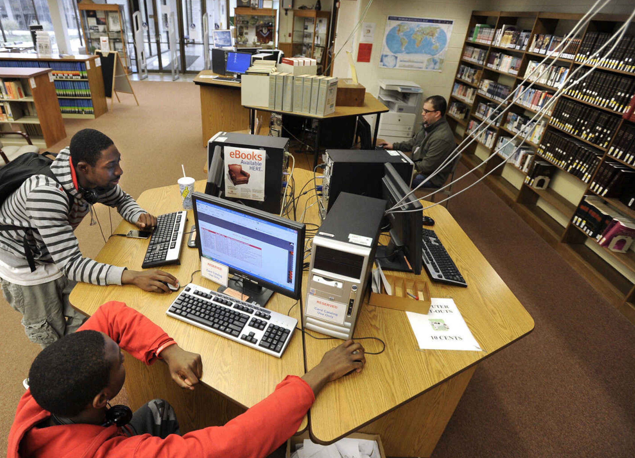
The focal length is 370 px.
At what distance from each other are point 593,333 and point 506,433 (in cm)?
127

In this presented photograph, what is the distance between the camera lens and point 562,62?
13.4ft

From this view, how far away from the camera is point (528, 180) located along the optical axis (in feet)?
13.8

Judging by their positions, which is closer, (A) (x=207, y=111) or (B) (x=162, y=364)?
(B) (x=162, y=364)

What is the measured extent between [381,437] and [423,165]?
258 centimetres

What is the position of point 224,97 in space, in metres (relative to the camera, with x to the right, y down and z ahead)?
(-1.34, -1.87, 5.30)

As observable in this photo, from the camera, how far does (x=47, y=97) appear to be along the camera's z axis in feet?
16.2

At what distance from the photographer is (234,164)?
6.47 ft

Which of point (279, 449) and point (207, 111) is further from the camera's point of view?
point (207, 111)

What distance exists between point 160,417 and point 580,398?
91.5 inches

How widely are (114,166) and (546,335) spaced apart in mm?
2904

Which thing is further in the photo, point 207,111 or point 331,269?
point 207,111

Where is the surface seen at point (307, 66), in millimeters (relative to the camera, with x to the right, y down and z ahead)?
(-107, -1610, 3720)

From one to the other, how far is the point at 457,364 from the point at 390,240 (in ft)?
2.63

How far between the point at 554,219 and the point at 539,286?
49.7 inches

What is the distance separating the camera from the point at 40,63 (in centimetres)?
572

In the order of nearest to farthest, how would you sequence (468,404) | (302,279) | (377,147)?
1. (302,279)
2. (468,404)
3. (377,147)

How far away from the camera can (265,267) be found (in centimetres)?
141

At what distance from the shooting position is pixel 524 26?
491 cm

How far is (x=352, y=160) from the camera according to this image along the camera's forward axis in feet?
6.66

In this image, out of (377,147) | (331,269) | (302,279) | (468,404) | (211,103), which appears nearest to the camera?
(331,269)

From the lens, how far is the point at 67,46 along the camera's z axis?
930cm

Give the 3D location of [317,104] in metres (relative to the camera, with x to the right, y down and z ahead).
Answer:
(-0.01, -1.13, 3.39)
